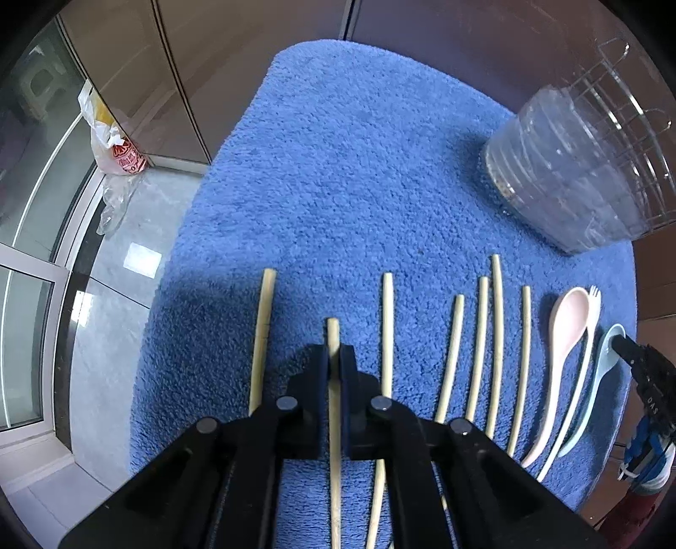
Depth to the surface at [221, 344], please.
11.8 cm.
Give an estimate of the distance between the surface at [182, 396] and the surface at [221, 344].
3.8 cm.
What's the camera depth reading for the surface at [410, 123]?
15.8 cm.
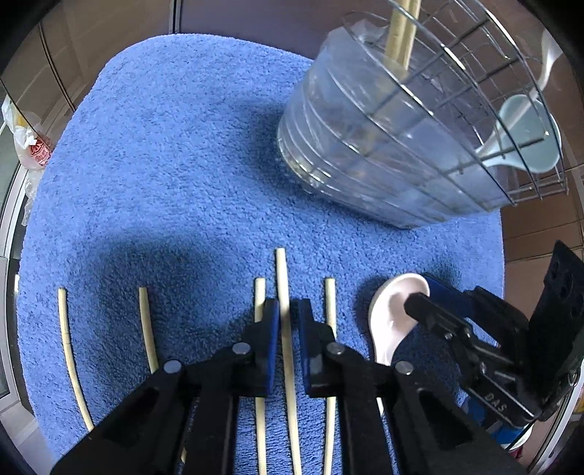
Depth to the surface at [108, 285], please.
9.5 cm.
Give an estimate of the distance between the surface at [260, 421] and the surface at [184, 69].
26.2 cm.
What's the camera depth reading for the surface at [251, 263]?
12.5 cm.
